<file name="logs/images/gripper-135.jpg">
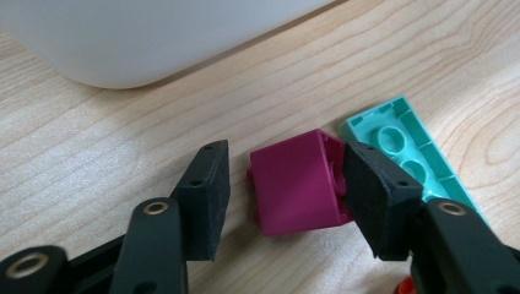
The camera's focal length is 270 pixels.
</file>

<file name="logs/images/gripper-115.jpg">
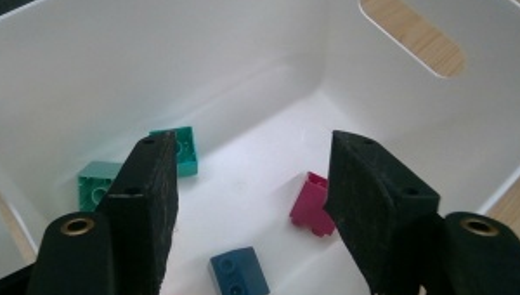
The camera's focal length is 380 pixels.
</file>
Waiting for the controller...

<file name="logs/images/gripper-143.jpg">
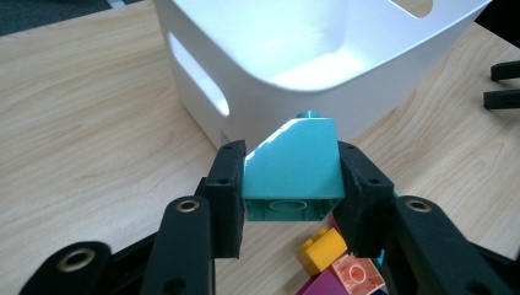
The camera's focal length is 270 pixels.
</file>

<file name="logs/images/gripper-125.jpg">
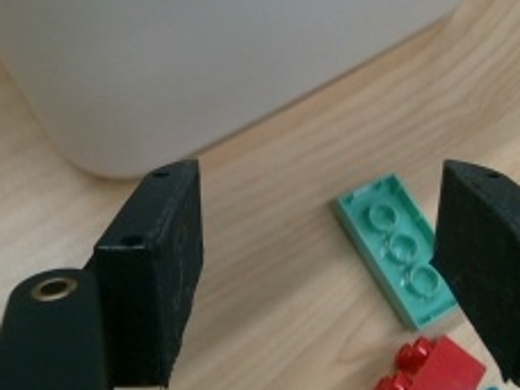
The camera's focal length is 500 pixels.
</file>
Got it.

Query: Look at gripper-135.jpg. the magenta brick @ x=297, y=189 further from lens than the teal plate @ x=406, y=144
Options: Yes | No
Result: No
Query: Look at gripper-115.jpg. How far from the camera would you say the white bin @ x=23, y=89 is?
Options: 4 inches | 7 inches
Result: 7 inches
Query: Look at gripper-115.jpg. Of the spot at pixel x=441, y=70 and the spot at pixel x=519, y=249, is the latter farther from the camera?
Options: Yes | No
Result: No
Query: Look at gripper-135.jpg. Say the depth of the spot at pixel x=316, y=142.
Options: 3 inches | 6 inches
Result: 3 inches
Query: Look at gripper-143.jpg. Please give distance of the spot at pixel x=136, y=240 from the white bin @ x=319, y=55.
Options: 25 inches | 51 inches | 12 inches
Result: 12 inches
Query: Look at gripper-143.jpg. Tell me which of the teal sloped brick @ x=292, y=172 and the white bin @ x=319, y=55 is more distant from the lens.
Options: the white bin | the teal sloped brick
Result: the white bin
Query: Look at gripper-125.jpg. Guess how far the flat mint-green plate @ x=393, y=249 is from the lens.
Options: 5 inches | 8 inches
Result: 8 inches
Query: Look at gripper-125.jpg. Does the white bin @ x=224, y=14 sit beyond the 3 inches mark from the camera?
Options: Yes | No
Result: Yes
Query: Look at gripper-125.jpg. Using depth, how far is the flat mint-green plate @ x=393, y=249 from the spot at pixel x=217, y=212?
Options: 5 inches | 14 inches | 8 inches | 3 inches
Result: 3 inches
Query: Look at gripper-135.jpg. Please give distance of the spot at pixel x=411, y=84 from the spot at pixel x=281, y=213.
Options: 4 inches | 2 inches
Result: 4 inches
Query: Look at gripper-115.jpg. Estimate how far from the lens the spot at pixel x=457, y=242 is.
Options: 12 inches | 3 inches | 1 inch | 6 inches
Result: 3 inches
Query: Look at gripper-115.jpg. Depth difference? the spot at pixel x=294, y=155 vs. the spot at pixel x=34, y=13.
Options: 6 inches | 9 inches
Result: 6 inches
